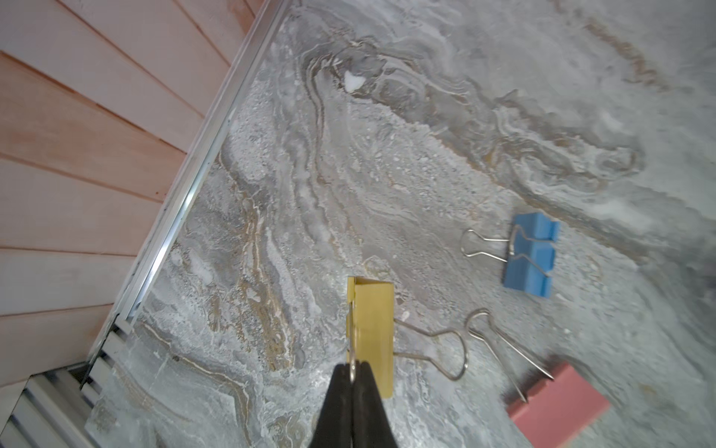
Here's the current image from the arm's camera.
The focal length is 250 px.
The pink clip at (558, 404) and point (263, 390) are 21.1cm apart.
Measured point to point, point (84, 308) and the blue clip at (530, 256) are 43.4cm apart.
The depth of the pink clip at (558, 404) is 15.5cm.
From the lens, the blue clip at (530, 256) is about 16.3cm away.
The z-distance from the camera to point (646, 75) is 17.8cm.
